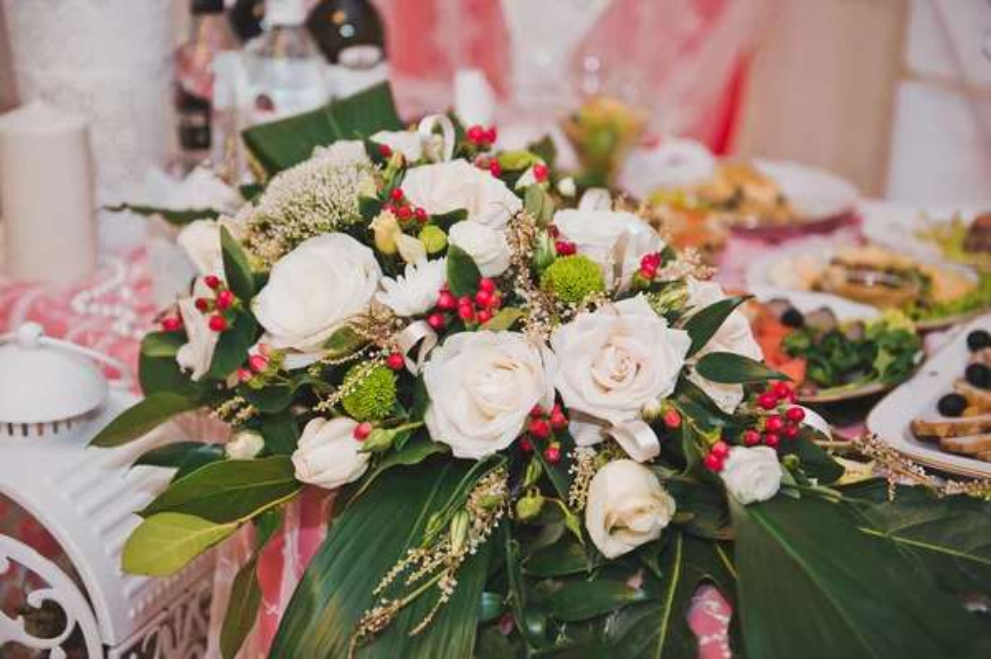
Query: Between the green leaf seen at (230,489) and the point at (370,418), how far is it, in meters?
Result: 0.106 meters
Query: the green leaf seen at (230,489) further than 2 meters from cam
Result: Nope
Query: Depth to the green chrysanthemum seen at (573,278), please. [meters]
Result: 1.017 meters
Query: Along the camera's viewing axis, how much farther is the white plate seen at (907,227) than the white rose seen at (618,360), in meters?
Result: 0.762 meters
